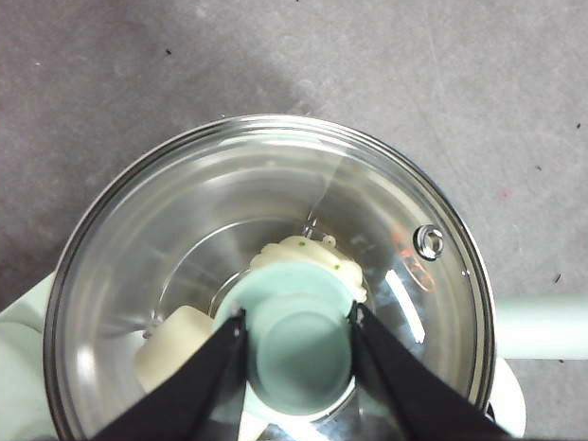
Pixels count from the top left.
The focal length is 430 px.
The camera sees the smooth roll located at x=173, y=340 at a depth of 0.17 m.
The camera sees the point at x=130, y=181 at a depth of 0.15 m.
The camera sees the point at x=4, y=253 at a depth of 0.28 m.
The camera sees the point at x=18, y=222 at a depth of 0.28 m.
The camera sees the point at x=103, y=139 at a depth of 0.29 m.
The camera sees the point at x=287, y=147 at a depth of 0.17 m.
